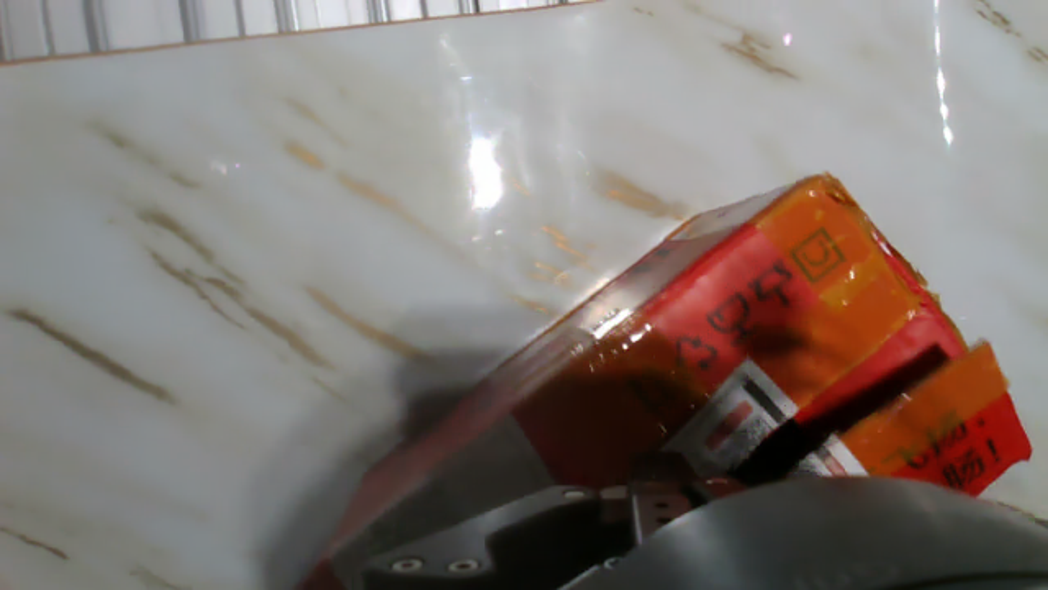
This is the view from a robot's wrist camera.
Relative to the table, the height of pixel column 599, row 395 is 5.8in.
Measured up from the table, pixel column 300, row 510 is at 0.0in.
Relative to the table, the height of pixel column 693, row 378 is 5.8in.
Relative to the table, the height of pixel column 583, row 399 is 5.8in.
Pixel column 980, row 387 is 6.4in above the table.
